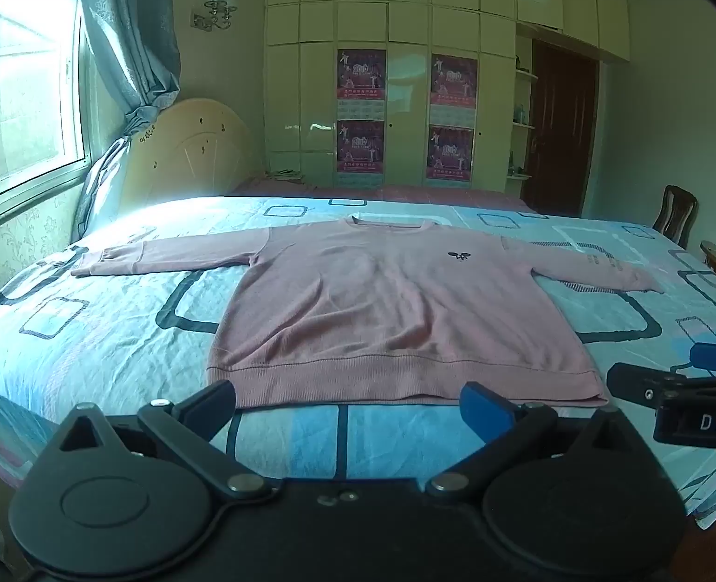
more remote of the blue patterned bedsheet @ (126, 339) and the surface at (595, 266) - the surface at (595, 266)
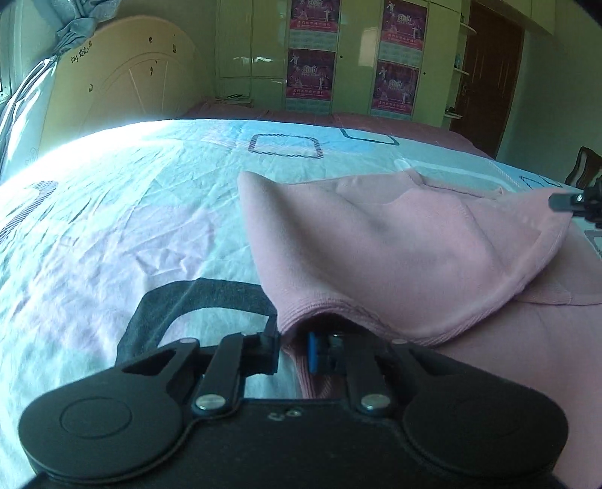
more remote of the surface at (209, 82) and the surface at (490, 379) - the surface at (209, 82)
